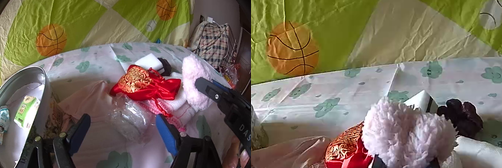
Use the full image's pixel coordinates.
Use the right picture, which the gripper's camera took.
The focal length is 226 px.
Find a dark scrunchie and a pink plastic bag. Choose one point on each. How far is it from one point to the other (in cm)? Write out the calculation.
Dark scrunchie: pixel (461, 116), depth ≈ 24.7 cm
Pink plastic bag: pixel (283, 158), depth ≈ 23.7 cm
Difference in the image plane ≈ 21.4 cm
Depth difference = 24.7 - 23.7 = 1.0 cm
Distance = √(difference in the image plane² + depth difference²) = √(21.4² + 1.0²) = 21.4 cm
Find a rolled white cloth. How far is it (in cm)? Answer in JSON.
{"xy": [496, 162], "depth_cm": 17.7}
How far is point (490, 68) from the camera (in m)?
0.410
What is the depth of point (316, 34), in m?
0.458
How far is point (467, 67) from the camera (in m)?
0.426
